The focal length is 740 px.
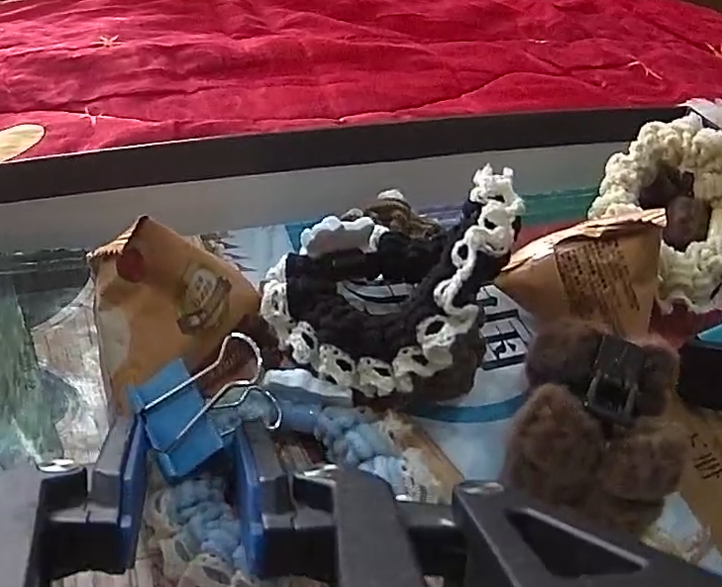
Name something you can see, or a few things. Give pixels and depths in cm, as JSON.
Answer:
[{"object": "blue binder clip", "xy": [191, 426], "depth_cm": 13.9}]

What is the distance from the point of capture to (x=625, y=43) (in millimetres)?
500

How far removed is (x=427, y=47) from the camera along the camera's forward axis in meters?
0.45

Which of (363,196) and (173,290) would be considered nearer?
(173,290)

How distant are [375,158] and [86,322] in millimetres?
118

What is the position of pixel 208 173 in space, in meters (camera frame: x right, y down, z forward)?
(-0.051, -0.041, 0.243)

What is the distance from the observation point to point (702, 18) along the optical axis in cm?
58.9

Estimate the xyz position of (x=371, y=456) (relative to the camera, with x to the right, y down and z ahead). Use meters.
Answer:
(0.003, 0.037, 0.168)

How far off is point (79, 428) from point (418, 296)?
92 mm

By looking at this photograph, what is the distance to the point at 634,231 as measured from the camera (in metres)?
0.21

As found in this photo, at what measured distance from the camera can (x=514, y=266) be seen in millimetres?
229

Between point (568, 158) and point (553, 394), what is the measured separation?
0.516ft

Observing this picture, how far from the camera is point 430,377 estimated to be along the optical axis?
0.616 feet

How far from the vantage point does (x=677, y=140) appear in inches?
9.46

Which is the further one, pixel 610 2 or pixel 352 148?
pixel 610 2

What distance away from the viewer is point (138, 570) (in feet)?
0.49

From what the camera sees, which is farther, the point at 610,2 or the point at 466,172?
the point at 610,2

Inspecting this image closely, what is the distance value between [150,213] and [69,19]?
267mm
